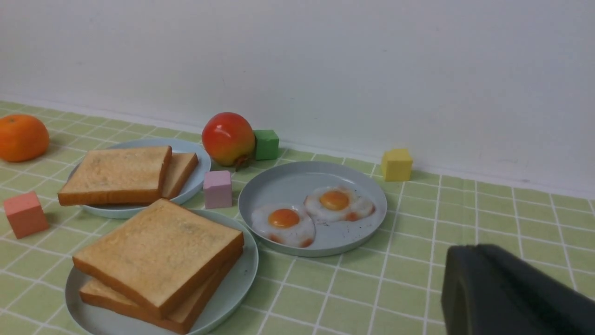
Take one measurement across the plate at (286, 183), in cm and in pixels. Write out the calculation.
True size ≈ 18.6 cm
Edges: (238, 208), (386, 208)
Size in pixels = 386 − 238 = 148 px
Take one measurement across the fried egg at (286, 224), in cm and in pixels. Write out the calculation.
True size ≈ 8.0 cm
Edges: (251, 219), (315, 229)
Size in pixels = √((315 − 251)² + (229 − 219)²) = 65 px
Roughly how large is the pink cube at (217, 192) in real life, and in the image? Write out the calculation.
True size ≈ 4.8 cm
Edges: (216, 171), (219, 207)
Size in pixels = √((219 − 216)² + (207 − 171)²) = 36 px
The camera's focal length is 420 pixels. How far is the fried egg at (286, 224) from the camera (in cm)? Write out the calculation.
Depth = focal length × true size / size in pixels = 420 × 8.0 / 65 = 51.7 cm
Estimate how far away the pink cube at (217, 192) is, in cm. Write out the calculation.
Depth = focal length × true size / size in pixels = 420 × 4.8 / 36 = 56.0 cm
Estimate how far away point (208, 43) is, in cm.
65.9
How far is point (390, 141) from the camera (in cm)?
64.1
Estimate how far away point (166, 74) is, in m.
0.715
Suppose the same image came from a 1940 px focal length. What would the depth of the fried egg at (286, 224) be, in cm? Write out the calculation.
Depth = focal length × true size / size in pixels = 1940 × 8.0 / 65 = 238.8 cm
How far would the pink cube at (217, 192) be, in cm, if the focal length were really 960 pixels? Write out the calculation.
Depth = focal length × true size / size in pixels = 960 × 4.8 / 36 = 128.0 cm
